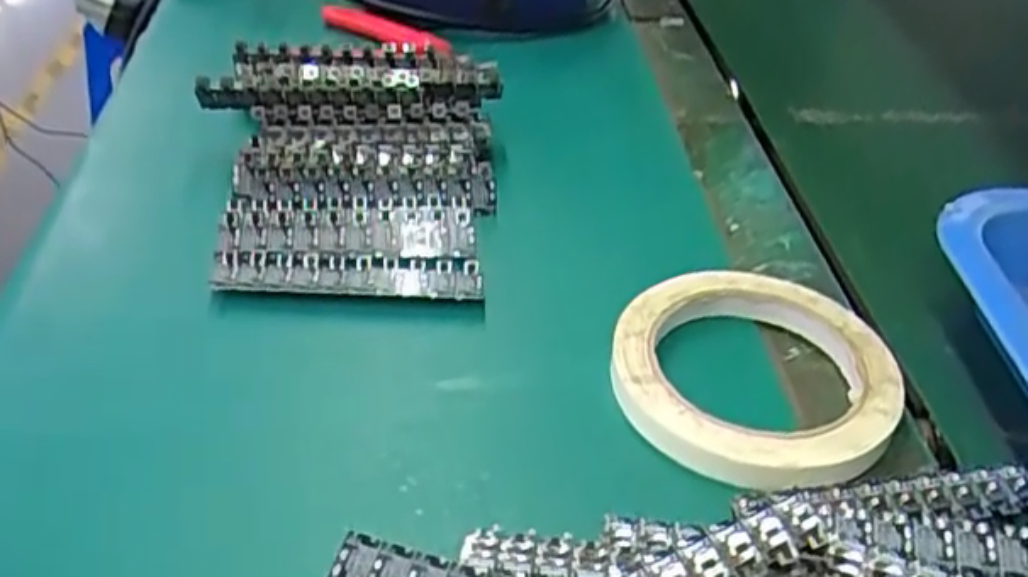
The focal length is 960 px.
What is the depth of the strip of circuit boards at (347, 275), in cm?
39.6
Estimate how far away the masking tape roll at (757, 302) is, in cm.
35.7
